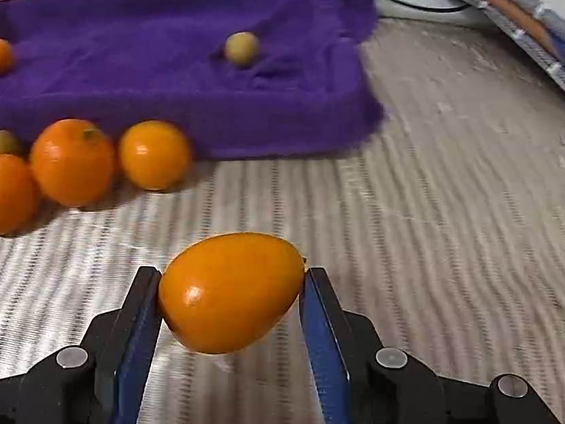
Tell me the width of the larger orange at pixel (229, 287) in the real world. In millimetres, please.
41 mm
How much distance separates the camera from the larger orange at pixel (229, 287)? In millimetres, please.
104 mm
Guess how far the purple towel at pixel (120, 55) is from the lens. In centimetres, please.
31.5 cm
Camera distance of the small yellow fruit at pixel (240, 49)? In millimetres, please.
276 mm
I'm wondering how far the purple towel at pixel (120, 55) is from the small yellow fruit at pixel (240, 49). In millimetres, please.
103 mm
